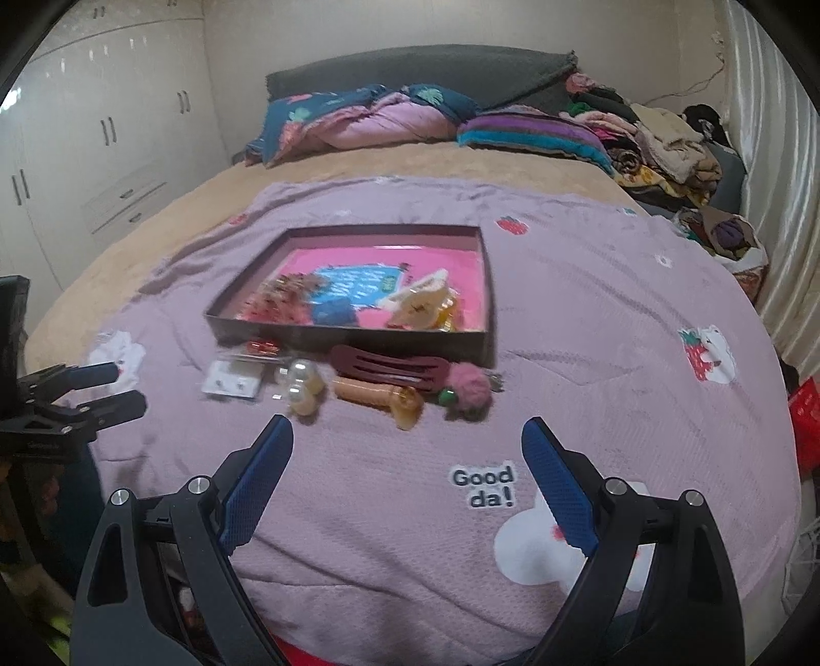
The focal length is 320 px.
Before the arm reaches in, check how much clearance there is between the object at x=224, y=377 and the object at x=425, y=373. around 3 in
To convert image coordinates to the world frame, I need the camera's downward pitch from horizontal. around 44 degrees
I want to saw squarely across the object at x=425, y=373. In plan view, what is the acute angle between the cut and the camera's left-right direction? around 74 degrees
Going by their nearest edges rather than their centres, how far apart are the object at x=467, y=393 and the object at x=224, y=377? around 7 in
